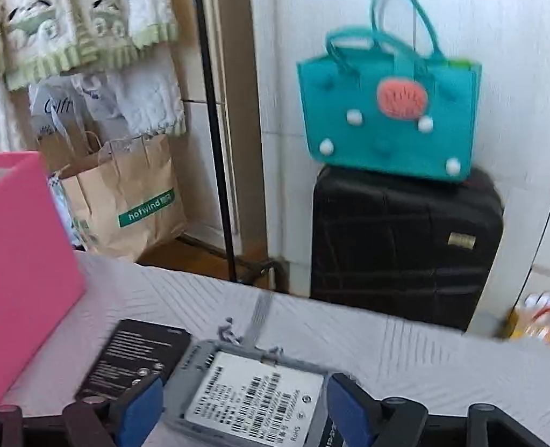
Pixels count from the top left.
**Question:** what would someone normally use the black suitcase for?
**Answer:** packing clothes and things for a trip

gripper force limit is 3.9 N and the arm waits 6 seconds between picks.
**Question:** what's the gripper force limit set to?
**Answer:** 3.9 N

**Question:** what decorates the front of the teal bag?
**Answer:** it has white pom-poms and a round coral-pink patch on it.

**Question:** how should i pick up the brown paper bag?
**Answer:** gently by its handles, so it doesn't tear

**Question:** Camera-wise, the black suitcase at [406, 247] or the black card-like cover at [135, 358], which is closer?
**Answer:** the black card-like cover

